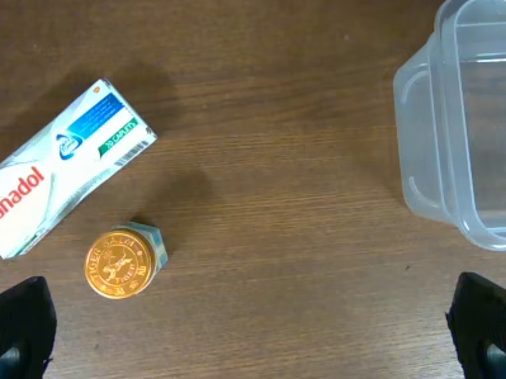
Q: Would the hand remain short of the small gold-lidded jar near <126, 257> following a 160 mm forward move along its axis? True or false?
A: False.
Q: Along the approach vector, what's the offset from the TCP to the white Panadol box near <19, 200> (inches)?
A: 5.7 in.
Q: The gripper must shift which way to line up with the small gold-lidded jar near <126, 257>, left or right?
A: Left.
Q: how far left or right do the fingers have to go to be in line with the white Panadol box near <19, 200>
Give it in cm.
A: 14.7 cm left.
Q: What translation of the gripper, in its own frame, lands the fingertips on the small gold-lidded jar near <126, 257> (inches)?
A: 2.9 in left; 3.4 in down; 4.4 in forward.
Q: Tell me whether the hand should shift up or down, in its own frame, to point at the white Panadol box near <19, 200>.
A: Down.
